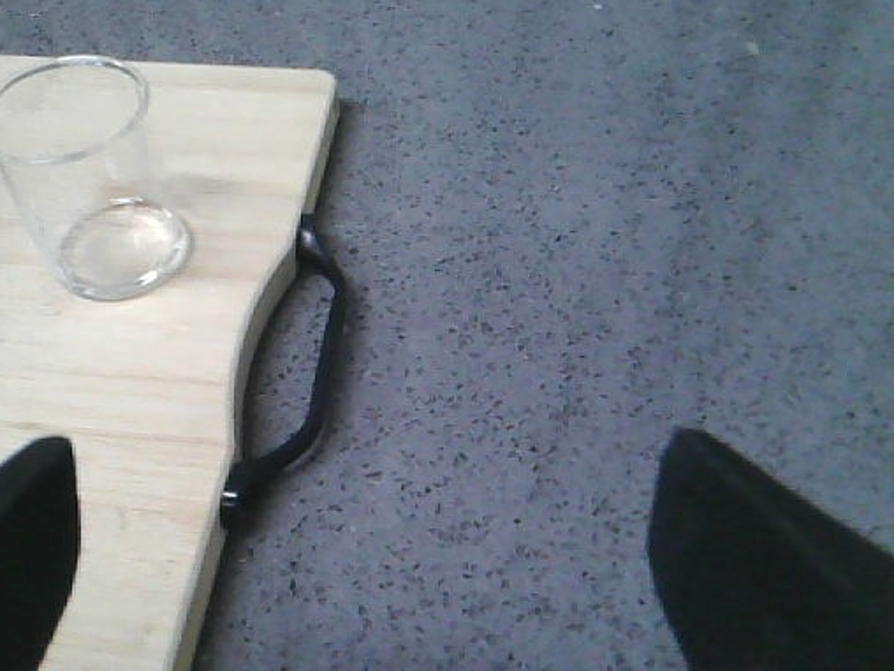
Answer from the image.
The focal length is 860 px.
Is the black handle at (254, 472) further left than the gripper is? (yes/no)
Yes.
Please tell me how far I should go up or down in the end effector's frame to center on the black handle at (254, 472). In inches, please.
For the arm to point straight at the black handle at (254, 472), its up/down shift in the tool frame is 2.5 inches down.
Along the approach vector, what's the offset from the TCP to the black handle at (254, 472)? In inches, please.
In the pointing direction, the distance still to close between the jaws and the black handle at (254, 472) is 3.8 inches.
